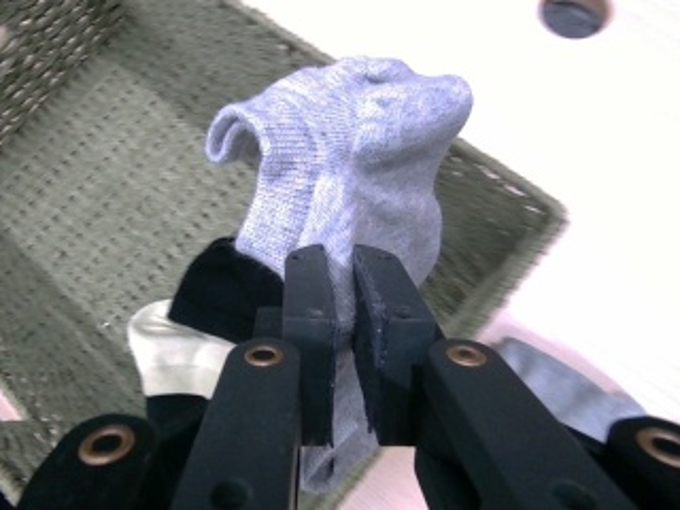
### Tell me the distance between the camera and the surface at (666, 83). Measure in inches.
13.5 inches

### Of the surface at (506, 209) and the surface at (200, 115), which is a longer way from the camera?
the surface at (200, 115)

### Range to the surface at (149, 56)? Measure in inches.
14.8 inches

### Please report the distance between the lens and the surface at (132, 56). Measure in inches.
14.9 inches

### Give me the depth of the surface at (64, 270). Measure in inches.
13.3 inches

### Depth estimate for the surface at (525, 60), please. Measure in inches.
14.0 inches

